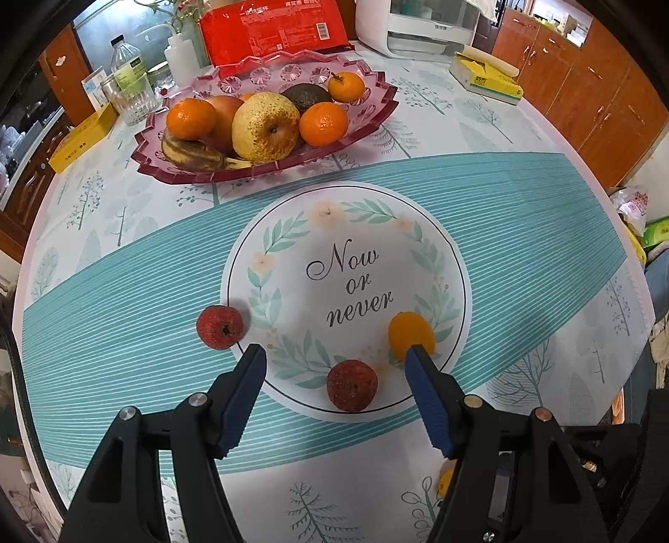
Depth to the small orange fruit at pixel <411, 333>, please. I need it in centimetres. 16 cm
what's the real distance pixel <428, 368> to pixel <544, 308>
I need it in centimetres. 19 cm
How far away does pixel <410, 191> sit from the point where this was shot, in centimetres? 24 cm
What's the distance to the dark red fruit at pixel <352, 385> from the camera position, in centimetres? 14 cm
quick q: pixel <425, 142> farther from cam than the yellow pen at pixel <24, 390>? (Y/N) This photo doesn't show any yellow pen.
